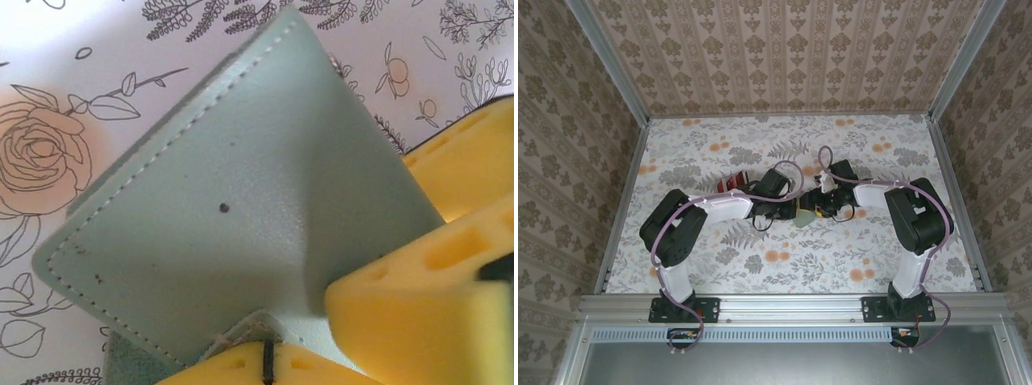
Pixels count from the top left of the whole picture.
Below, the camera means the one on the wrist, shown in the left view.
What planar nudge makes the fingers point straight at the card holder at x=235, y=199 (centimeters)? 0.6 to the left; 4.1 up
